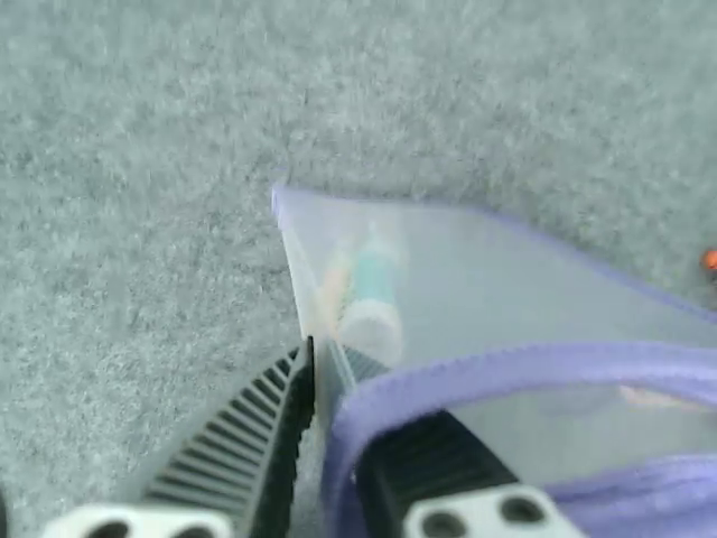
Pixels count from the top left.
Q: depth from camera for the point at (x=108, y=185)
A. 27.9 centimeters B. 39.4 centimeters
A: A
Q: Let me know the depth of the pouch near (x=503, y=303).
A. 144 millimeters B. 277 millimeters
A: B
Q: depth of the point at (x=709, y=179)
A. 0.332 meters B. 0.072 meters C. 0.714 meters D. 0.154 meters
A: A
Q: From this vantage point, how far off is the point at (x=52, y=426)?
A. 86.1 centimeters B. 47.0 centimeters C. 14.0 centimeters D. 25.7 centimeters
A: D
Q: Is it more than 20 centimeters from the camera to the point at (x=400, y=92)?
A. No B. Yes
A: B
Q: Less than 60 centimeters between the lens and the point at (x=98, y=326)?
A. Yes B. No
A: A
